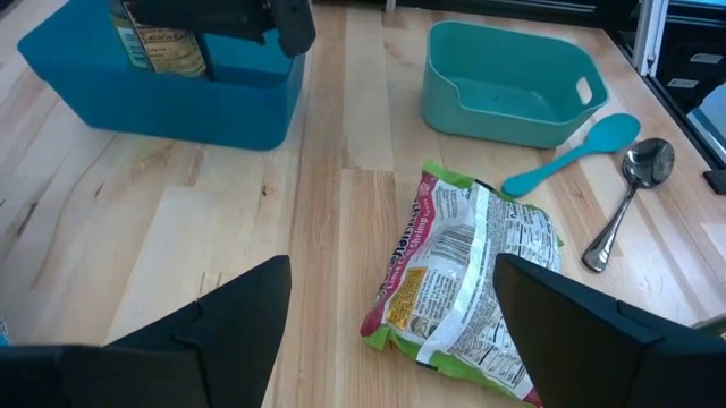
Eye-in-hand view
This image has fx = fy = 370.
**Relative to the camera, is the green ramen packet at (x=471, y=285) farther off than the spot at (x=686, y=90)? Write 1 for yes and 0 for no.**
0

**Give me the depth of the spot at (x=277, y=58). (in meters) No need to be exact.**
about 0.36 m

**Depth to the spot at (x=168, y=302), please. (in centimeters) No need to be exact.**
about 22 cm

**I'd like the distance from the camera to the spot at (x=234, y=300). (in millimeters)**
about 74 mm

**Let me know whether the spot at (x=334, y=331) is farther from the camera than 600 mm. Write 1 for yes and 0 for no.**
0

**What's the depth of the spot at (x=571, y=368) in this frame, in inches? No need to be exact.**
about 3 in

